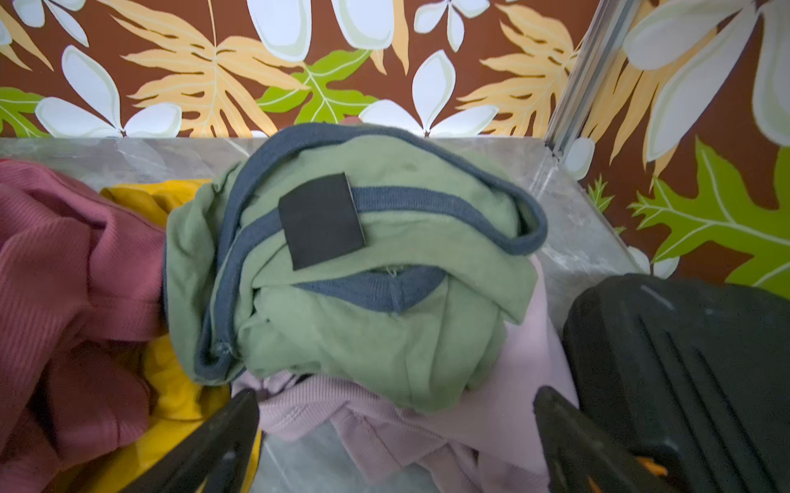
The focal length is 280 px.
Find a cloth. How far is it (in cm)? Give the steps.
Pixel: (80, 252)
Edges: (82, 183), (82, 462)
Apparent span = 462 - 183 = 279 px
Real span ≈ 14.6 cm
Depth = focal length * real span / apparent span = 280 * 14.6 / 279 = 14.7 cm
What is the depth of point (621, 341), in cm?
16.0
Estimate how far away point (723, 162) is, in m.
0.26
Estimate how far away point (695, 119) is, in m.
0.28
